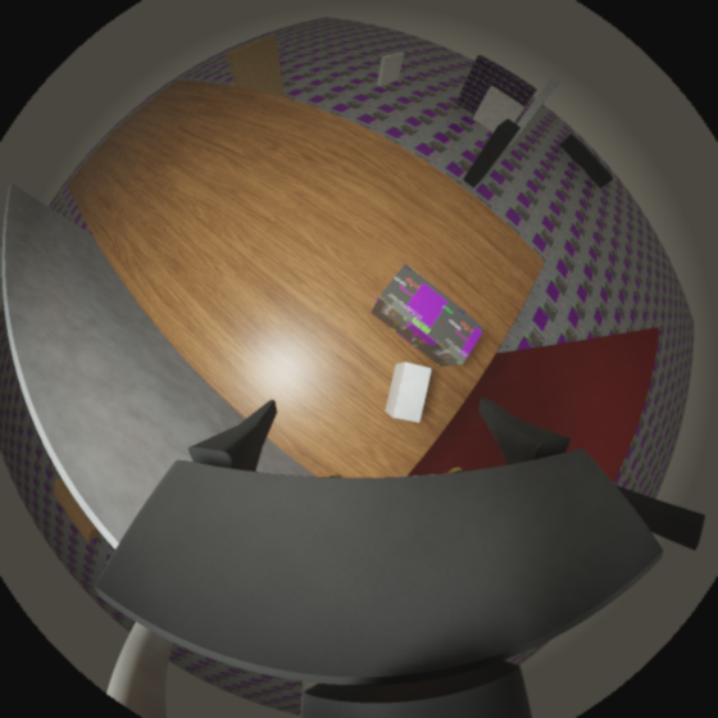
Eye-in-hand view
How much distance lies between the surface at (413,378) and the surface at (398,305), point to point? 124 millimetres.
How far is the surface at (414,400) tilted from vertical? 90 degrees.
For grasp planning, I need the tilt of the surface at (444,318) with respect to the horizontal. 0 degrees.
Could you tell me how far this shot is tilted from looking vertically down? 5 degrees.
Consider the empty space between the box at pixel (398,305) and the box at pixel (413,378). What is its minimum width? 32 millimetres.
